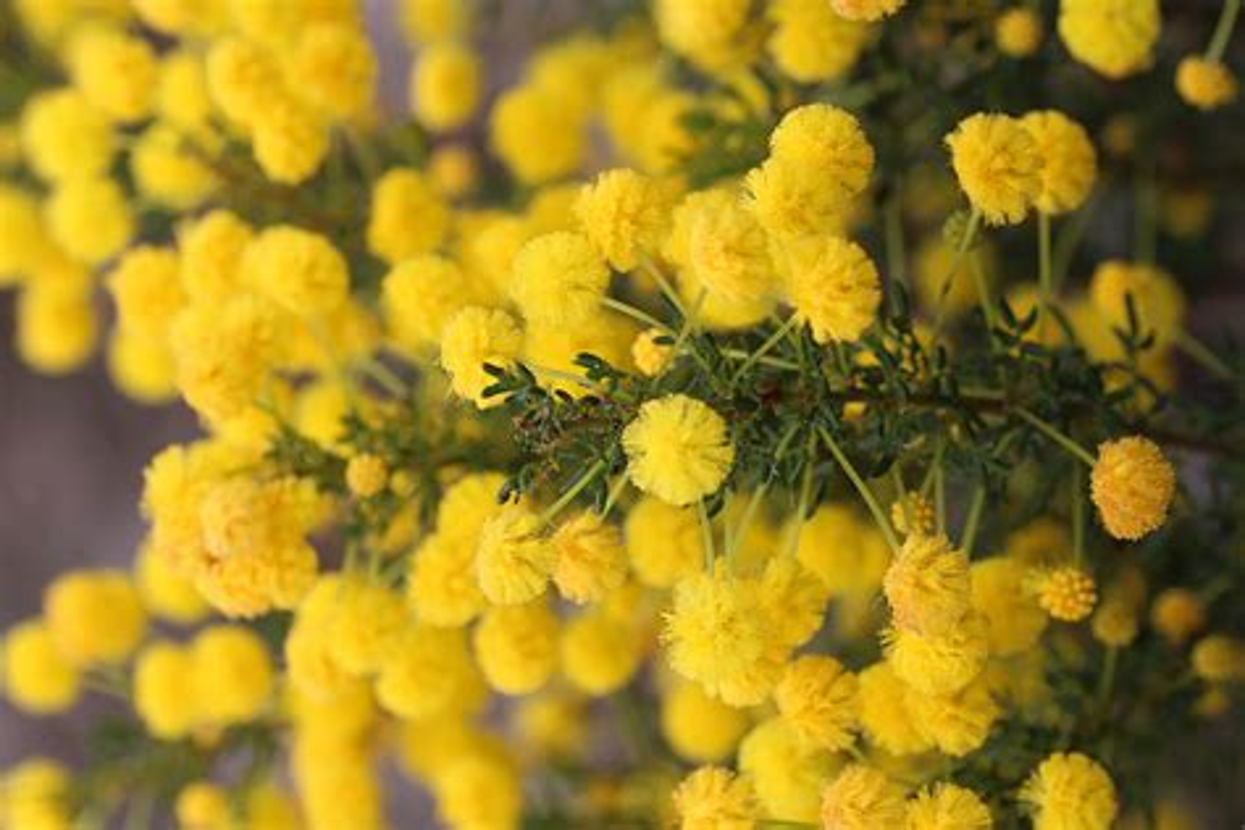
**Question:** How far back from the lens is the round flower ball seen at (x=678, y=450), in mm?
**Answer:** 212 millimeters

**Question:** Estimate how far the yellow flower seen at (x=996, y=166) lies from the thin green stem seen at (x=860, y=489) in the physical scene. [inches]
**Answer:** 1.3 inches

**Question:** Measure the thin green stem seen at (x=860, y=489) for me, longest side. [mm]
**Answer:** 13 millimeters

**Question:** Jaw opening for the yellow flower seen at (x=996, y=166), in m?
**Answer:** 0.010 meters

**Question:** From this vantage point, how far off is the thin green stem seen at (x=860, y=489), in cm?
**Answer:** 22.3 centimeters

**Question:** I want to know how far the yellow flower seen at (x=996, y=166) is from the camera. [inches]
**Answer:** 8.7 inches

